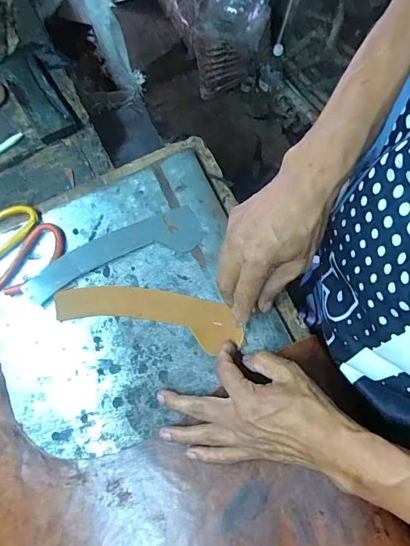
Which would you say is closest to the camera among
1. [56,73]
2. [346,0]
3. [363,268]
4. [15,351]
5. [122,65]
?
[363,268]

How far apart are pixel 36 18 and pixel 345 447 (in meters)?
0.746

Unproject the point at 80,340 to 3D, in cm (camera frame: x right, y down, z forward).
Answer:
(-13.1, 7.2, 42.9)

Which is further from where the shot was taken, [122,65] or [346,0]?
[346,0]

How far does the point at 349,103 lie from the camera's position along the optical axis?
1.086ft

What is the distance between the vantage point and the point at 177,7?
5.443ft

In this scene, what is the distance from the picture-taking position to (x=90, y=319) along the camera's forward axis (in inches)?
17.14

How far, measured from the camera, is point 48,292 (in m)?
0.440

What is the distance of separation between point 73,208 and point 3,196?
0.115 m

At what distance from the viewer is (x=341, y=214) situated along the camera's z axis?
339 millimetres

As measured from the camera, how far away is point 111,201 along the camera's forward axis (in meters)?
0.471

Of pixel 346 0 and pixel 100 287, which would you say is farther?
pixel 346 0

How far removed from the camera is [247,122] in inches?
64.36

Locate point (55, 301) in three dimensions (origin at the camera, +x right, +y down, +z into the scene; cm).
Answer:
(-16.2, 3.0, 43.8)

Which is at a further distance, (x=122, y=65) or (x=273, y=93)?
(x=273, y=93)

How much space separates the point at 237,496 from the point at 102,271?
0.263 m

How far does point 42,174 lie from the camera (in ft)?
1.728

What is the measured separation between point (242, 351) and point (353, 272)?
0.486ft

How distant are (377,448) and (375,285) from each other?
0.401 ft

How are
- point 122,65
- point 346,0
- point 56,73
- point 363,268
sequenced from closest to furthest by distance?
1. point 363,268
2. point 56,73
3. point 122,65
4. point 346,0

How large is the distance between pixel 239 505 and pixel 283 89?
1.554 meters

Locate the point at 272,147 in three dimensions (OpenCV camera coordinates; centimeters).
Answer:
(26.3, -49.2, 158.7)

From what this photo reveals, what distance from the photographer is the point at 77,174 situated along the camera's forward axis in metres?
0.522
